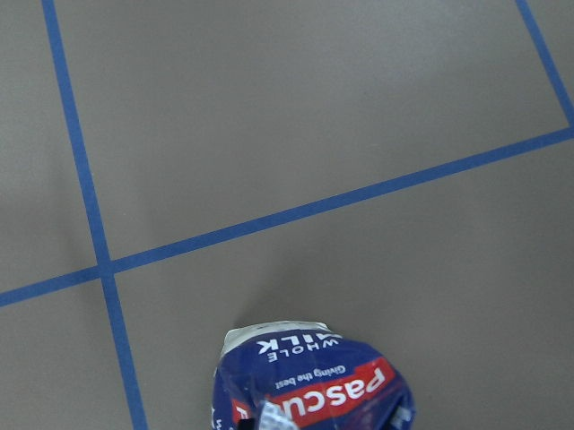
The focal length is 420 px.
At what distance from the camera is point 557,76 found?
359mm

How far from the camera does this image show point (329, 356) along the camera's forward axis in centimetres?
20.5

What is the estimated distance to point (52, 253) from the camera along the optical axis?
0.32 meters

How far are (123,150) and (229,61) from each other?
0.12 metres

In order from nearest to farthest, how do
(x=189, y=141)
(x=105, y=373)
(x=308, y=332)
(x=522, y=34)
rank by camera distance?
(x=308, y=332)
(x=105, y=373)
(x=189, y=141)
(x=522, y=34)

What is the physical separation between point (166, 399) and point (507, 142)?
1.103ft

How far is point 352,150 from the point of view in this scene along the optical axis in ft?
1.12

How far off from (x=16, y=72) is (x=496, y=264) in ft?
1.38

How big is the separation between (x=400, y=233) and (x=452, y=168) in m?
0.07

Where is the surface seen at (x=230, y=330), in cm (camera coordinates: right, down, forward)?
(-4.3, 8.5, 31.3)

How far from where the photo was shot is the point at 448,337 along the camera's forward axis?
0.32 m

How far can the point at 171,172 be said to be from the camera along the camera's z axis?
33.3 cm

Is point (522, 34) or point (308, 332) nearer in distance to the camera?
point (308, 332)

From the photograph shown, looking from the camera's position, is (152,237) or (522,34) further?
(522,34)

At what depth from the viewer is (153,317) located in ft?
1.03

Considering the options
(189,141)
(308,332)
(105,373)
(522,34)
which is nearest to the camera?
(308,332)

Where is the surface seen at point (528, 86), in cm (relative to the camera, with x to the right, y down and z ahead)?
(20.7, -11.2, 35.6)

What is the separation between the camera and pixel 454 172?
1.116ft

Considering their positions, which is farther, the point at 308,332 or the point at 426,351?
the point at 426,351

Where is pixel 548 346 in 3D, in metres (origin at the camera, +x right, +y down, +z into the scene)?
(0.199, 0.099, 0.317)

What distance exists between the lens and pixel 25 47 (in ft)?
1.15

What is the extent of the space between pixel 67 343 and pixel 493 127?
1.237 feet

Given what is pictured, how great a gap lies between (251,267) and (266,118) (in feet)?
0.40
